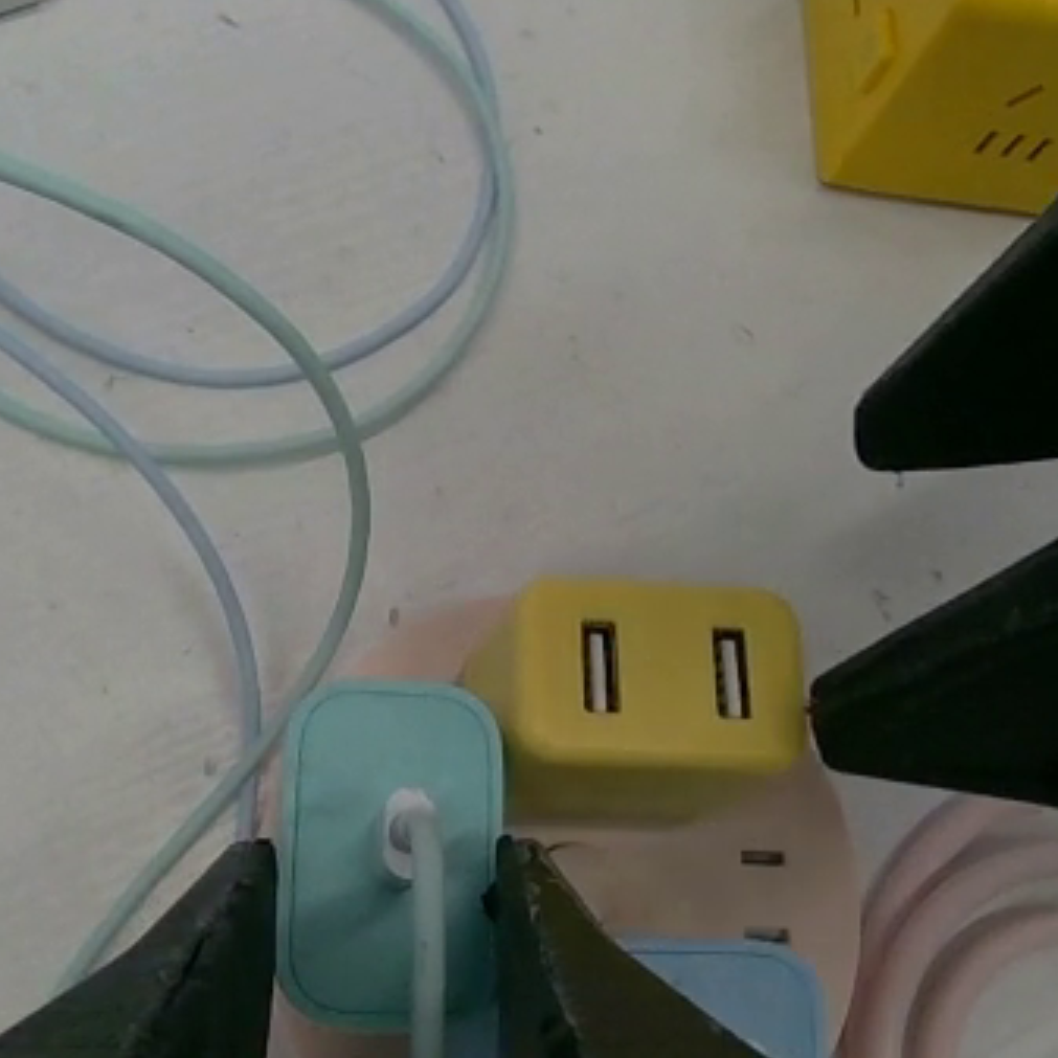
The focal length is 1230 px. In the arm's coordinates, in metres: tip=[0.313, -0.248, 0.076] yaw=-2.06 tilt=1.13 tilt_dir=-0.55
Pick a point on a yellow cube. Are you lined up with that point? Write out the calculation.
Yellow cube: pixel (1003, 58)
Spot straight below the gripper: (392, 861)
Gap right in the picture ≈ 0.118 m
Gap up in the picture ≈ 0.160 m
Picture right, in the arm's axes = (cos(yaw), sin(yaw)) = (cos(-2.06), sin(-2.06)) = (-0.470, -0.883)
Picture up, in the arm's axes = (-sin(yaw), cos(yaw)) = (0.883, -0.470)
Move = gap right * picture right + gap up * picture up = 0.118 * (-0.470, -0.883) + 0.160 * (0.883, -0.470) = (0.086, -0.179) m
Goal = tip + move = (0.313, -0.248) + (0.086, -0.179) = (0.399, -0.427) m
Length of the move = sqrt(0.086^2 + (-0.179)^2) = 0.199 m
Lined up (within 0.02 m)? 0.199 >= 0.02, so no
